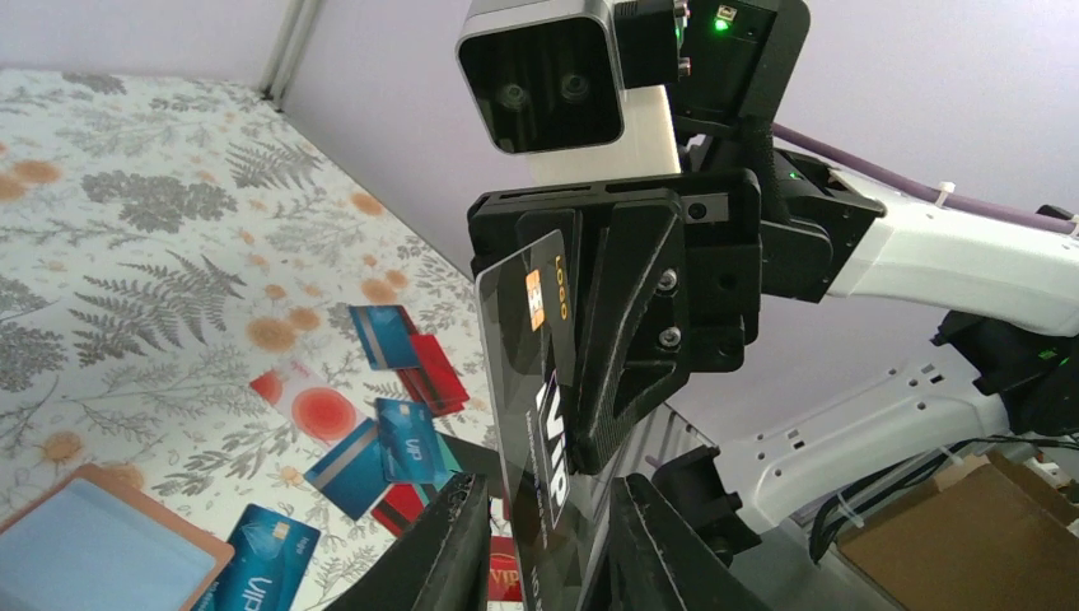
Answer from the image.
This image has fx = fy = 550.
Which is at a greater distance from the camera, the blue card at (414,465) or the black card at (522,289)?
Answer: the blue card
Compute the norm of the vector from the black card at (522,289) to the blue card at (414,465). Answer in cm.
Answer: 41.6 centimeters
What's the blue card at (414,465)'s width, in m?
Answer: 0.053 meters
